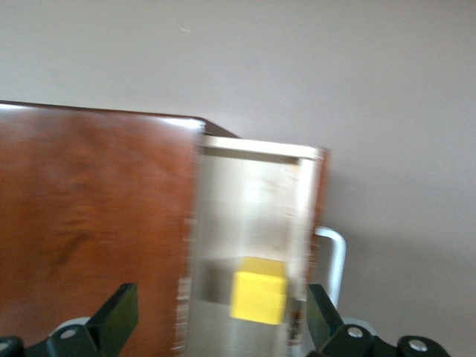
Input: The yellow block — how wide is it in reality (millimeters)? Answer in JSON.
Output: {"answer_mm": 50}
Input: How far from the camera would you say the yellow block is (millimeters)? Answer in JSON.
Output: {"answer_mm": 271}
